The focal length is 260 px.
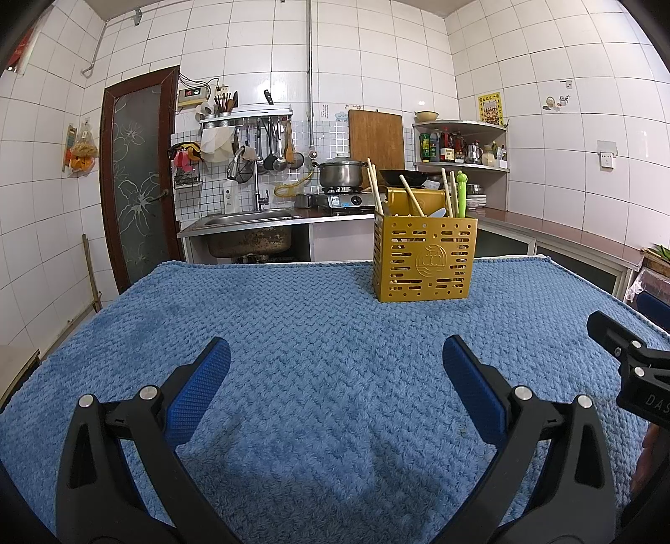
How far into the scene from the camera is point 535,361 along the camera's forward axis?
216mm

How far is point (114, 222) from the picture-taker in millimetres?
1325

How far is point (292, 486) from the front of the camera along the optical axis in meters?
0.124

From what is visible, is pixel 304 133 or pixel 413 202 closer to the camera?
pixel 413 202

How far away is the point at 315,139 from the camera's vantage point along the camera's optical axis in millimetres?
1578

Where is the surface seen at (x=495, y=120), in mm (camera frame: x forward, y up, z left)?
(1477, 1133, -1243)

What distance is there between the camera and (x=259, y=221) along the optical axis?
1113 mm

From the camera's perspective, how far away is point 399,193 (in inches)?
15.79

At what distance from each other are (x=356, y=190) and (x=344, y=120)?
0.635m

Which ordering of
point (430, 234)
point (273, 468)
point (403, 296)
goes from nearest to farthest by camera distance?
point (273, 468), point (430, 234), point (403, 296)

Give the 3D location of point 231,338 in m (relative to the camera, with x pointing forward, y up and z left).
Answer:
(0.291, -0.087, 0.126)

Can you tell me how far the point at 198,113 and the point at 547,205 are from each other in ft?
7.682

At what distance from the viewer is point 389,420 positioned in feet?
0.589

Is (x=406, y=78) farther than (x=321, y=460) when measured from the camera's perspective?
Yes

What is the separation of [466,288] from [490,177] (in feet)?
5.900

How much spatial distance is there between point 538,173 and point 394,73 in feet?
4.280

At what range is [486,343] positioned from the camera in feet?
0.862
